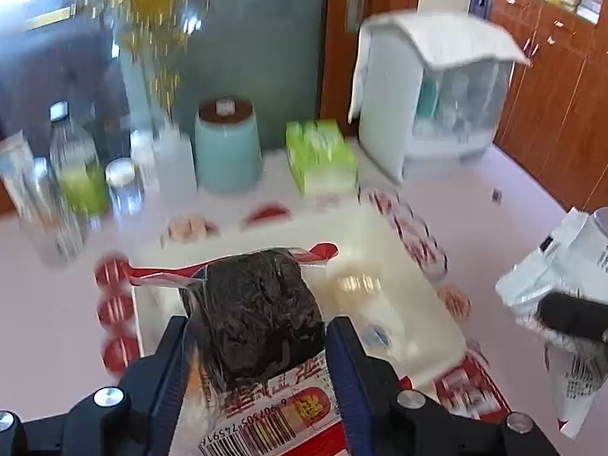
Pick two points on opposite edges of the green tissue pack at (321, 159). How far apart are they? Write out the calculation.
Actual size: about 11.3 cm
Opposite edges: (288, 162), (355, 157)
Apparent size = sqrt((355 - 288)^2 + (162 - 157)^2) = 67 px
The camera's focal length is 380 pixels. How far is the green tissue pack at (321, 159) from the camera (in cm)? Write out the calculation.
Distance = focal length * actual size / apparent size = 380 * 11.3 / 67 = 64.1 cm
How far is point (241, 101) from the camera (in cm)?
58.8
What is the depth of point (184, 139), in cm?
57.0
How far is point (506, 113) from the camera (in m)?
1.816
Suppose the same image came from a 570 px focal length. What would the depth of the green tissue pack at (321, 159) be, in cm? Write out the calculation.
Distance = focal length * actual size / apparent size = 570 * 11.3 / 67 = 96.1 cm
